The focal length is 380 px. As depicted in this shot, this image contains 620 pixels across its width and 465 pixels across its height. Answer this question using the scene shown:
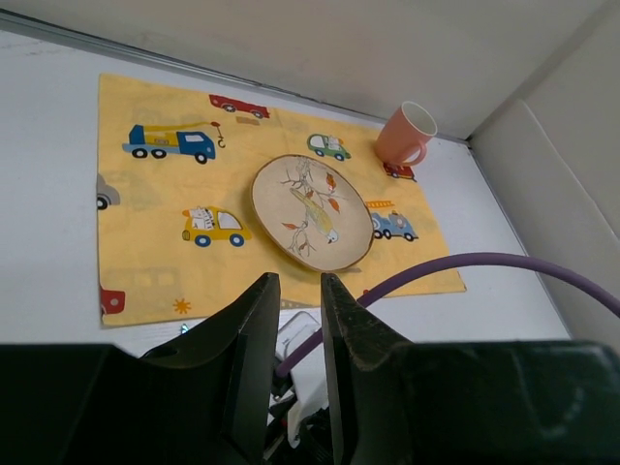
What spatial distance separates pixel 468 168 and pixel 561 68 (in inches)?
11.12

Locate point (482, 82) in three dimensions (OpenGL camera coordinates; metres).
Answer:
(0.382, 0.349, -0.845)

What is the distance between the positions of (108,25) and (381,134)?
18.78 inches

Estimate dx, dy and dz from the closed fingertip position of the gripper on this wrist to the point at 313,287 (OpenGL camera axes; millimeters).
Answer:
(7, -49, -356)

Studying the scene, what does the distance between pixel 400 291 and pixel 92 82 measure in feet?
1.717

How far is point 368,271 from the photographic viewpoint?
56.9 centimetres

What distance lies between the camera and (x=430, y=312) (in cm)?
59.1

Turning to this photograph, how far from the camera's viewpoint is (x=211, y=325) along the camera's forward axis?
9.1 centimetres

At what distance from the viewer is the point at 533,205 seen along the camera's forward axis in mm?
870

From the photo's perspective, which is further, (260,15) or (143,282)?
(260,15)

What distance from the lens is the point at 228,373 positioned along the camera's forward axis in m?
0.068

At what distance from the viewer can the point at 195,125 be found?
548mm

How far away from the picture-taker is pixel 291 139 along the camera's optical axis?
2.086 ft

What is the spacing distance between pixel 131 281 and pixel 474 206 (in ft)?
2.293

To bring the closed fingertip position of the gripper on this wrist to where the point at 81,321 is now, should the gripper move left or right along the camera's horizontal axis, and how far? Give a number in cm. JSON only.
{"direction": "left", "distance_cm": 21.3}

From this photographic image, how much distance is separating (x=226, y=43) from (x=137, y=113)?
0.206 m

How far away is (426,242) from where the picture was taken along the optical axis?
0.675 m

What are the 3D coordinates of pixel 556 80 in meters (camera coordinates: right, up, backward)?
(0.544, 0.351, -0.836)

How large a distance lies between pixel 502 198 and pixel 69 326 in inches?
36.47

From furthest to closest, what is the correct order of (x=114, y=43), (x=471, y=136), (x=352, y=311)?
(x=471, y=136) → (x=114, y=43) → (x=352, y=311)

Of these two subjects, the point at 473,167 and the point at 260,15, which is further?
the point at 473,167

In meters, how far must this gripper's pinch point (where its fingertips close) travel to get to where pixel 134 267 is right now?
0.316

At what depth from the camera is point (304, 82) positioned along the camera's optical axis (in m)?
0.720

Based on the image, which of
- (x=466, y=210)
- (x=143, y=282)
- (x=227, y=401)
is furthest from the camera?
(x=466, y=210)

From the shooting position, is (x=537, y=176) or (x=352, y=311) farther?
(x=537, y=176)

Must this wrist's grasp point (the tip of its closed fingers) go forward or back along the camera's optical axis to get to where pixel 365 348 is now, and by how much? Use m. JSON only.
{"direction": "back", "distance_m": 0.075}

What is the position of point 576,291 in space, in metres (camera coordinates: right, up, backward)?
(0.554, -0.111, -0.786)
